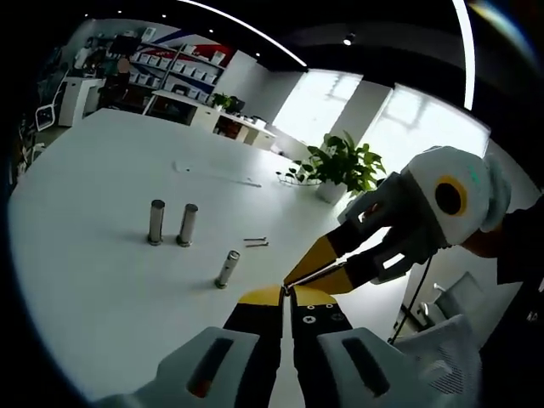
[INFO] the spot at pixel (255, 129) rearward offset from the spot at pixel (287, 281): 10 feet
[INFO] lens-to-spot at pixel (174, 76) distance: 10 feet
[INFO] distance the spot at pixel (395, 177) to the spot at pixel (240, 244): 1 foot
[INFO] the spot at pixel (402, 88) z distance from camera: 7 feet
